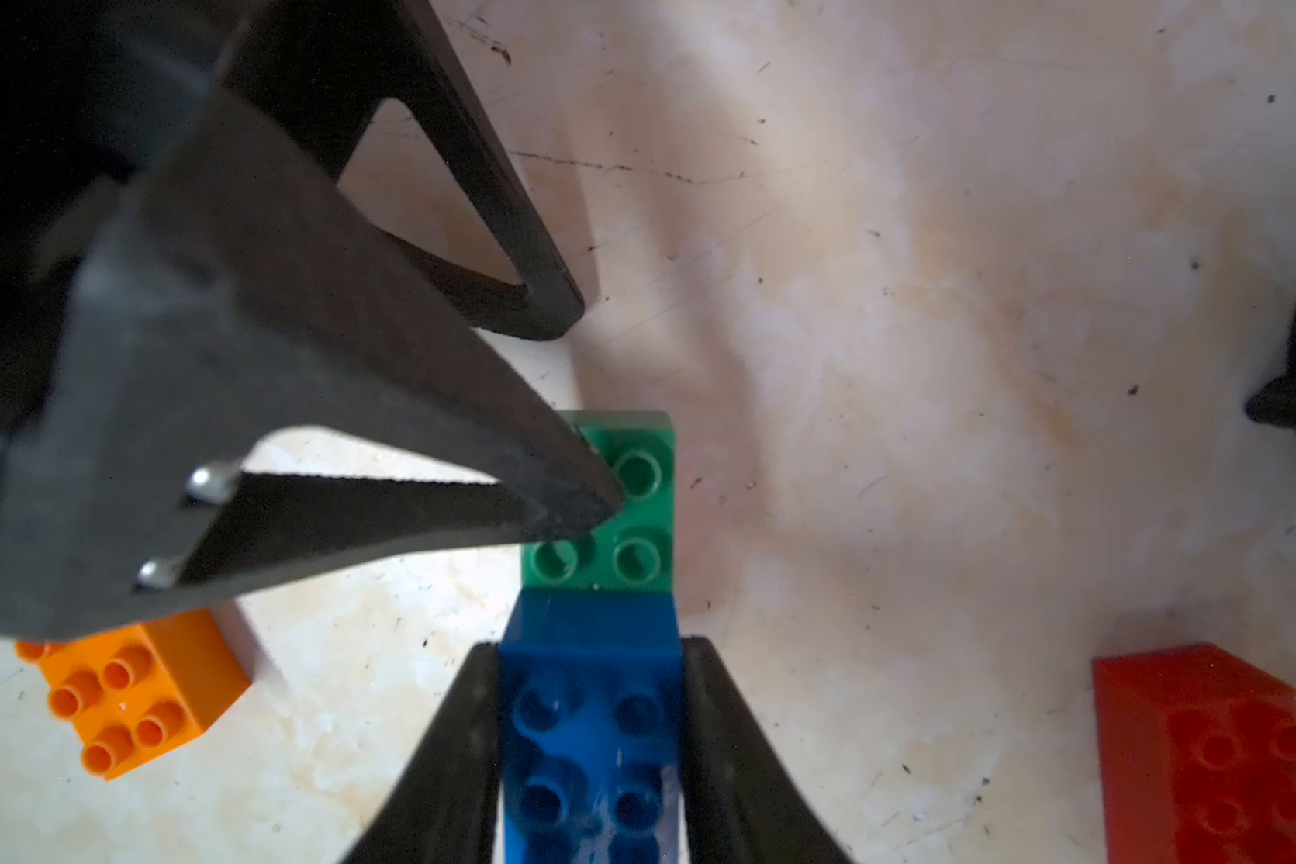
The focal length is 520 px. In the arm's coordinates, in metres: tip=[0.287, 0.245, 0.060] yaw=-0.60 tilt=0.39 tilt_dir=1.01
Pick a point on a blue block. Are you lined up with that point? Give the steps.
Blue block: at (588, 707)
Where the gripper would land: (585, 690)
Error right in the picture ≈ 0.001 m
Error up in the picture ≈ 0.003 m
Picture right, in the arm's axes = (cos(yaw), sin(yaw)) = (cos(-0.60), sin(-0.60)) = (0.825, -0.565)
Picture up, in the arm's axes = (-sin(yaw), cos(yaw)) = (0.565, 0.825)
Move = error right × picture right + error up × picture up = 0.001 × (0.825, -0.565) + 0.003 × (0.565, 0.825) = (0.003, 0.002) m
Target = tip + move = (0.287, 0.245) + (0.003, 0.002) = (0.290, 0.247) m
Distance to move = √(0.003² + 0.002²) = 0.004 m
Lined up (within 0.02 m)? 0.004 < 0.02, so yes
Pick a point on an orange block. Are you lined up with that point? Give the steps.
Orange block: at (132, 699)
Where the gripper would land: (585, 690)
Error right in the picture ≈ -0.121 m
Error up in the picture ≈ -0.029 m
Picture right, in the arm's axes = (cos(yaw), sin(yaw)) = (cos(-0.60), sin(-0.60)) = (0.825, -0.565)
Picture up, in the arm's axes = (-sin(yaw), cos(yaw)) = (0.565, 0.825)
Move = error right × picture right + error up × picture up = -0.121 × (0.825, -0.565) + (-0.029) × (0.565, 0.825) = (-0.116, 0.044) m
Target = tip + move = (0.287, 0.245) + (-0.116, 0.044) = (0.171, 0.289) m
Distance to move = √((-0.116)² + 0.044²) = 0.124 m
Lined up (within 0.02 m)? 0.124 ≥ 0.02, so no
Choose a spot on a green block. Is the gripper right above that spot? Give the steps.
Green block: at (636, 498)
Where the gripper would land: (585, 690)
Error right in the picture ≈ 0.010 m
Error up in the picture ≈ 0.031 m
Picture right, in the arm's axes = (cos(yaw), sin(yaw)) = (cos(-0.60), sin(-0.60)) = (0.825, -0.565)
Picture up, in the arm's axes = (-sin(yaw), cos(yaw)) = (0.565, 0.825)
Move = error right × picture right + error up × picture up = 0.010 × (0.825, -0.565) + 0.031 × (0.565, 0.825) = (0.026, 0.020) m
Target = tip + move = (0.287, 0.245) + (0.026, 0.020) = (0.313, 0.265) m
Distance to move = √(0.026² + 0.020²) = 0.033 m
Lined up (within 0.02 m)? 0.033 ≥ 0.02, so no
